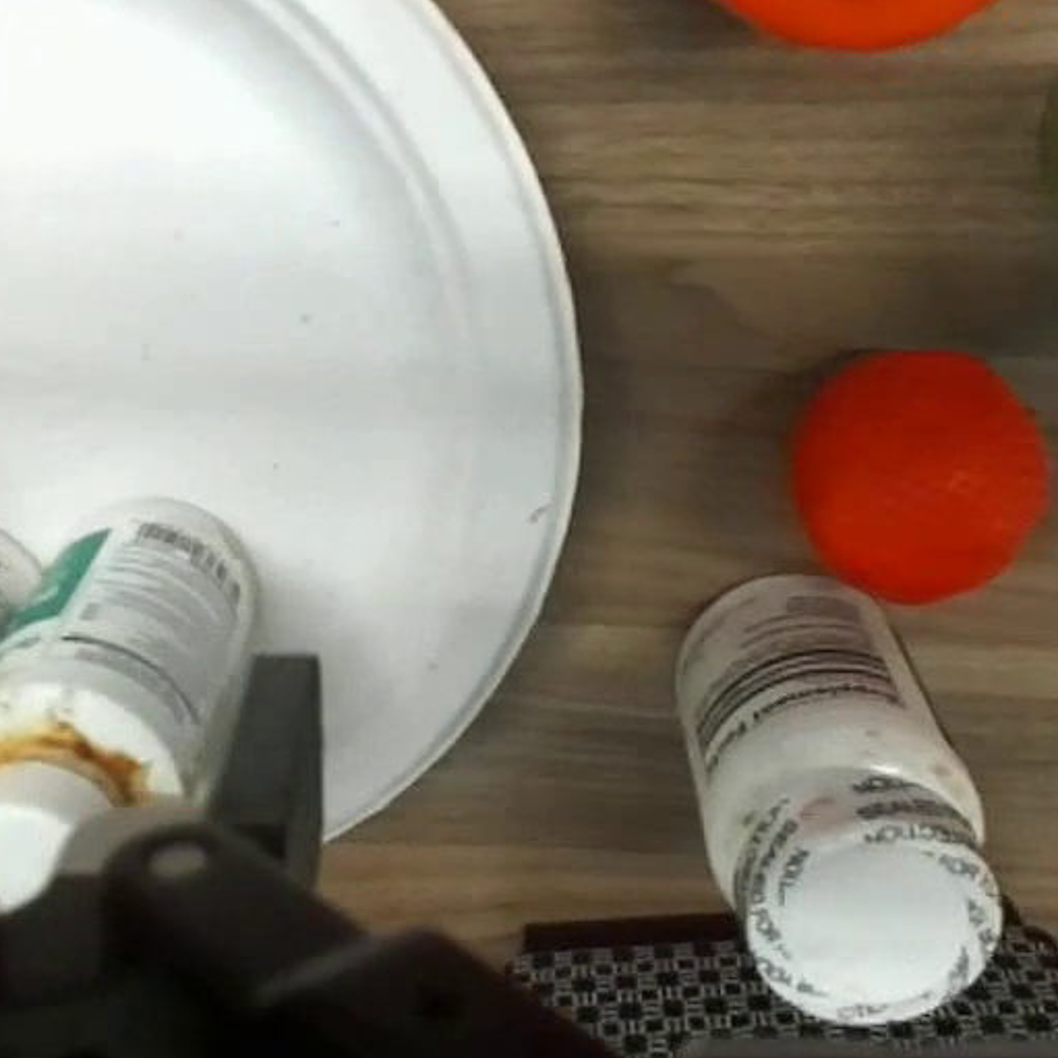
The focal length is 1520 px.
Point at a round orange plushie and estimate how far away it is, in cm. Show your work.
Pixel: (922, 477)
Edge pixels: (789, 478), (1050, 478)
Apparent span = 1050 - 789 = 261 px
Actual span ≈ 4.4 cm
Depth = focal length · actual span / apparent span = 1520 · 4.4 / 261 = 25.6 cm
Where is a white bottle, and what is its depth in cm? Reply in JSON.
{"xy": [823, 721], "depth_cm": 24.9}
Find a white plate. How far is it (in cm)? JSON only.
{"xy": [46, 203], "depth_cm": 28.1}
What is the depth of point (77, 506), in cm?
30.4
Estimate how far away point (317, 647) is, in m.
0.31
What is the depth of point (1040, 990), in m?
0.30
